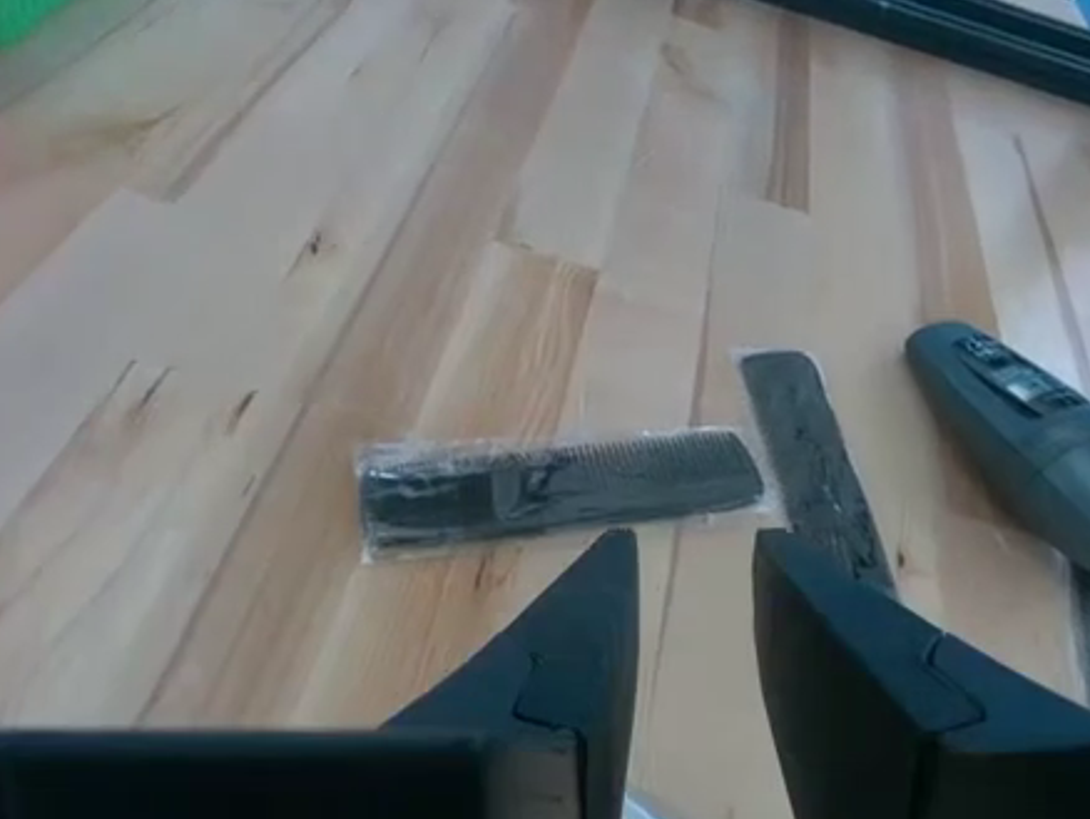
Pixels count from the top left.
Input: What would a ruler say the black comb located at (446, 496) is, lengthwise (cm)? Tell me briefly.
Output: My estimate is 12.8 cm.
